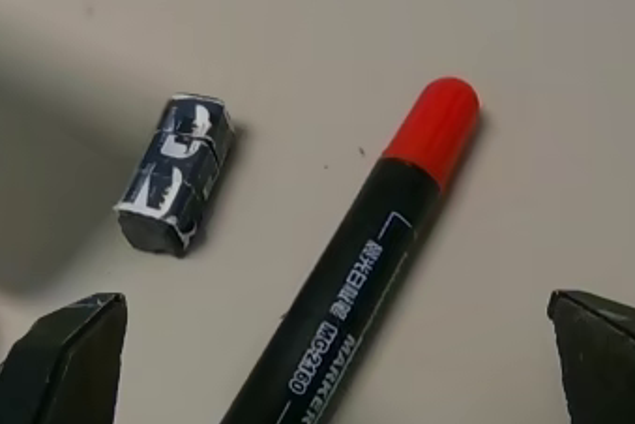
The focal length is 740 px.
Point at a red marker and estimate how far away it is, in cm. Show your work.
Position in the image: (330, 304)
Endpoints: (306, 283), (375, 325)
Size in the image = √((375 − 306)² + (325 − 283)²) = 81 px
True size ≈ 1.9 cm
Distance from the camera = focal length × true size / size in the image = 740 × 1.9 / 81 = 17.4 cm
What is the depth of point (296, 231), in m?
0.19
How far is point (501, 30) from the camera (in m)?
0.21
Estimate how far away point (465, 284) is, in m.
0.18
